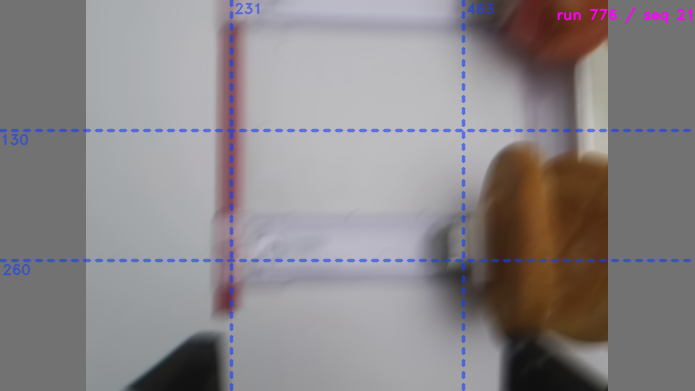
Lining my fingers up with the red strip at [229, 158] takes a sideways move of 2.7 inches to the left.
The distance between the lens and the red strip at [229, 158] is 12.3 inches.
